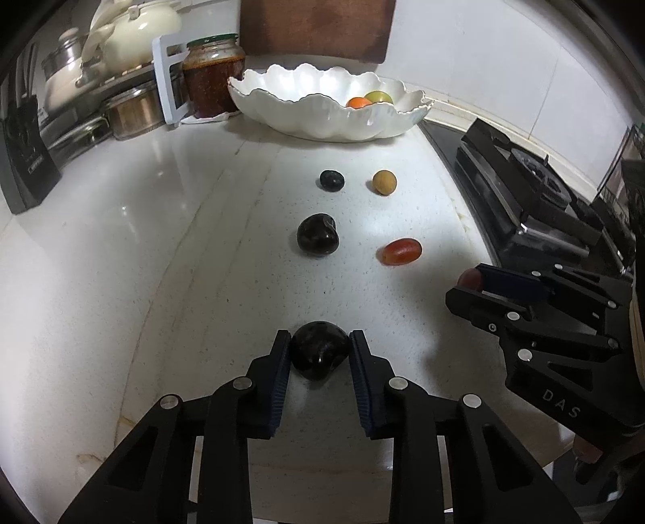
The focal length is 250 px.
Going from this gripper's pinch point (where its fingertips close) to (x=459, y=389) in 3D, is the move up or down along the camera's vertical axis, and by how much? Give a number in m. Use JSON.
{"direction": "down", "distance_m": 0.035}

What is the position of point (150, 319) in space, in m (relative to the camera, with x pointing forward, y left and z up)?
(0.130, 0.108, -0.030)

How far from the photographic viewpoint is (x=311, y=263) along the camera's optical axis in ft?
0.54

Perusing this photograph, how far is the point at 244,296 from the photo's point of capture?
146mm

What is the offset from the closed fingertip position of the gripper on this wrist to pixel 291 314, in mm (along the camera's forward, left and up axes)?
(12, 16, 11)

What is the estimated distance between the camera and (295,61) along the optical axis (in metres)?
0.35

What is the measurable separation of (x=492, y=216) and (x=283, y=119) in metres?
0.25

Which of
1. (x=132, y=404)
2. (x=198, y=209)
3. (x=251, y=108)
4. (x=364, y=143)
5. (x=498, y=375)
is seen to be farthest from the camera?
(x=364, y=143)

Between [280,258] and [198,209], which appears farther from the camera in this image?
[198,209]

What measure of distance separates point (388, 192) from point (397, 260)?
0.08m

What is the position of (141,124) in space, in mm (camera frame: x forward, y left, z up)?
(288, 309, 259)

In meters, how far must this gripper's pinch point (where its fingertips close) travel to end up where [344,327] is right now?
0.02

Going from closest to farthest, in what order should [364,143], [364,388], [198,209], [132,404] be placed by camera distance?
[364,388], [132,404], [198,209], [364,143]

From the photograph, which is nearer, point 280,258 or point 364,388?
point 364,388

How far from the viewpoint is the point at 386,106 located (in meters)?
0.19

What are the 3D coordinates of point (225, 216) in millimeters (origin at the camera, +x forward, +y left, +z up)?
(186, 76, 46)

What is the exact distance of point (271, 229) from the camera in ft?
0.59

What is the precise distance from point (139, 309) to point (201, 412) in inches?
4.35

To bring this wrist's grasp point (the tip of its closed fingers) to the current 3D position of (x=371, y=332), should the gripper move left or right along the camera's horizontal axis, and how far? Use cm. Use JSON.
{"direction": "right", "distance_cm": 3.1}

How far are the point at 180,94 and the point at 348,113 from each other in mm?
298

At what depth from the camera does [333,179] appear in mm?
204

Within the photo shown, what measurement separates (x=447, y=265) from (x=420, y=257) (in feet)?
0.08

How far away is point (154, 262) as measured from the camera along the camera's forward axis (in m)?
0.16

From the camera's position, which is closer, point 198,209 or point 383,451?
point 383,451

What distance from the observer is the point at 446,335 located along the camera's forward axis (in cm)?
14.0

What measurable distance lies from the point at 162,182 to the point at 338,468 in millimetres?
288

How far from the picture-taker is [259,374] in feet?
0.27
